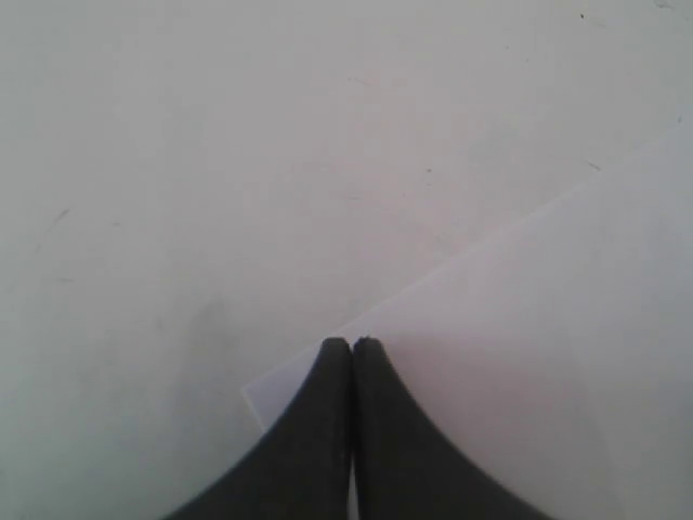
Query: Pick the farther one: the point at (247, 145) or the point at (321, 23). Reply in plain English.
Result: The point at (321, 23), it's more distant.
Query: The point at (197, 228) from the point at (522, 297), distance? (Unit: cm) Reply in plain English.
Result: It's about 10.4 cm.
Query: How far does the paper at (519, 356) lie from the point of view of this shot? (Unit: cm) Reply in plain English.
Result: I'd say 16.1 cm.
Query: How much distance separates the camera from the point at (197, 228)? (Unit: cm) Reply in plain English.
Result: About 13.1 cm.
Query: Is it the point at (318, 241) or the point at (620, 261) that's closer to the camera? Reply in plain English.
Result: Closer: the point at (318, 241)
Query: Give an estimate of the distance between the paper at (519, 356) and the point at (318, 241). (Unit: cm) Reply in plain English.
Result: Around 7.1 cm.
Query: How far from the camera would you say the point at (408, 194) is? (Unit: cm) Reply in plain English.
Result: I'd estimate 16.8 cm.
